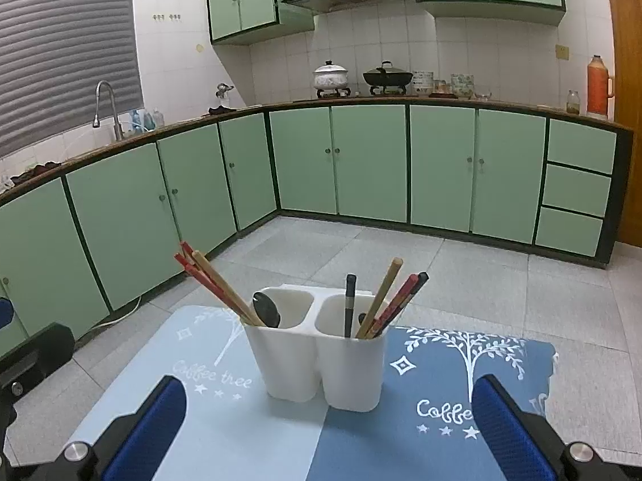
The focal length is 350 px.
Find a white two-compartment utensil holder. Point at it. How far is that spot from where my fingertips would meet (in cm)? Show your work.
Where the fingertips would meet: pixel (332, 379), depth ≈ 12.9 cm
White two-compartment utensil holder: pixel (304, 353), depth ≈ 35.2 cm
Ahead = object depth - fingertip depth = 35.2 - 12.9 = 22.3 cm
Right of the fingertips ≈ -2.7 cm
Down from the fingertips ≈ 3.6 cm
Straight-line distance = sqrt(ahead^2 + right^2 + down^2) = sqrt(22.3^2 + (-2.7)^2 + 3.6^2) = 22.7 cm
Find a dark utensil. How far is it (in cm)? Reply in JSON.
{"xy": [263, 304], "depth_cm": 38.4}
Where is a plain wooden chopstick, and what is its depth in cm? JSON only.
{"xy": [367, 320], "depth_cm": 29.0}
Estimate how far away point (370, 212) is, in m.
2.06
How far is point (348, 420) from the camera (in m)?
0.38
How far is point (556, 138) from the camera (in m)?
1.30
